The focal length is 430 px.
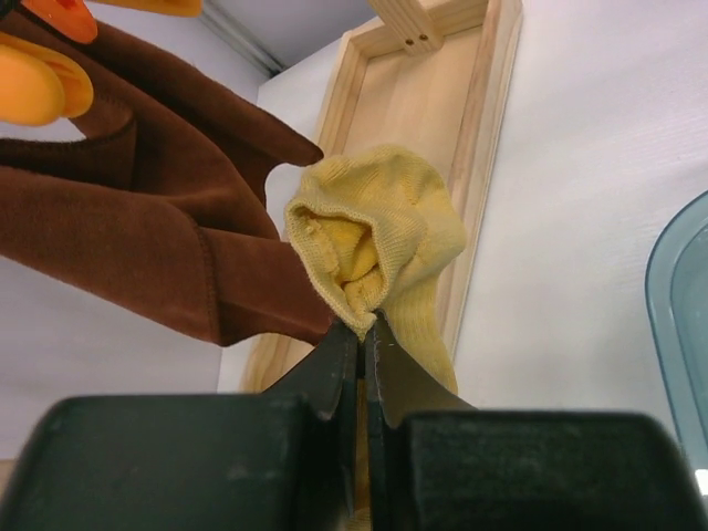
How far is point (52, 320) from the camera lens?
467mm

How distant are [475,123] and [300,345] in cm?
31.8

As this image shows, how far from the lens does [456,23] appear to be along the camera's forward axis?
510 mm

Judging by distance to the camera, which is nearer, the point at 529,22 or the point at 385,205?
the point at 385,205

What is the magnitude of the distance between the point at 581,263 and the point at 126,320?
20.30 inches

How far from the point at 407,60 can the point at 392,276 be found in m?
0.515

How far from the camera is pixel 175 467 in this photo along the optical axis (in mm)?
31

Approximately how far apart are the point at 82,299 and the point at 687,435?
1.873 feet

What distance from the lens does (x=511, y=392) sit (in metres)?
0.377

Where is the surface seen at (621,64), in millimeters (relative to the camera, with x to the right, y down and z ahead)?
(249, -192, 406)

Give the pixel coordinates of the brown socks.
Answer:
(144, 220)

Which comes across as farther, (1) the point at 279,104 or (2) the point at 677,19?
(1) the point at 279,104

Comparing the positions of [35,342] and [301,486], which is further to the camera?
[35,342]

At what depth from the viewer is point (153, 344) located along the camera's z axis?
1.829 feet

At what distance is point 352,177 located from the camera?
13.9cm

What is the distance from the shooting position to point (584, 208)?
387mm

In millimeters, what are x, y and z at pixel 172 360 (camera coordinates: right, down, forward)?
(-251, 125, 575)

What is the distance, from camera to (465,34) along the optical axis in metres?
0.517
